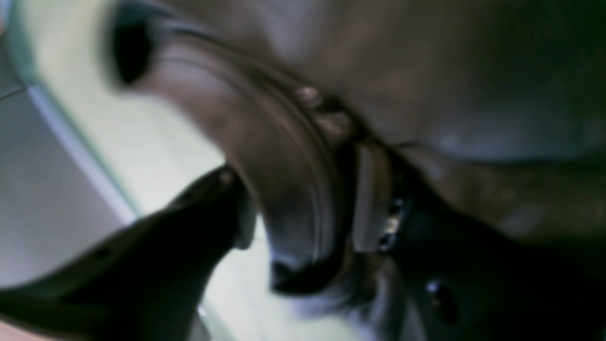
Input: From this vantage point, how far off is the spot at (108, 128) in m?
Output: 0.324
Input: i need the depth for the spot at (161, 187)
Answer in m.
Output: 0.311
Input: What distance is the spot at (57, 192) from the camera at in m?
Output: 0.446
